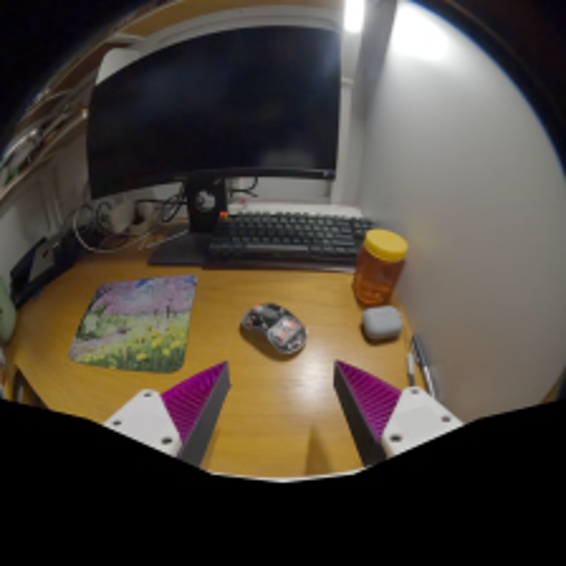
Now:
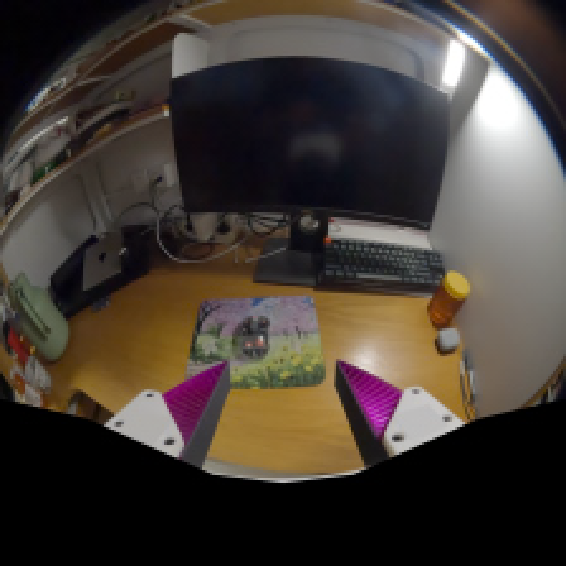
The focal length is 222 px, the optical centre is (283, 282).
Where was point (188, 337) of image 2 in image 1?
[79, 317]
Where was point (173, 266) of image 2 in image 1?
[91, 257]
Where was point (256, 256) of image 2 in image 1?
[158, 242]
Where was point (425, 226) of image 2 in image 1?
[326, 173]
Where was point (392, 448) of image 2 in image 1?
on the gripper
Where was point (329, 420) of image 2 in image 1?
hidden
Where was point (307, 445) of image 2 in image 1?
hidden
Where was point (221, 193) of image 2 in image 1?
[113, 175]
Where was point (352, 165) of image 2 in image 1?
[220, 118]
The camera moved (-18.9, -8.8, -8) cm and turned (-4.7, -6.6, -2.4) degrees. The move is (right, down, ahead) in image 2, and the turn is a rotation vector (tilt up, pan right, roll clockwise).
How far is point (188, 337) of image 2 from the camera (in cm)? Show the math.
Same point in image 1: (79, 317)
Lens distortion: too large to triangulate
Depth ≈ 43.8 cm
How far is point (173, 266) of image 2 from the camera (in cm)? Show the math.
Same point in image 1: (91, 257)
Lens distortion: too large to triangulate
Depth ≈ 60.6 cm
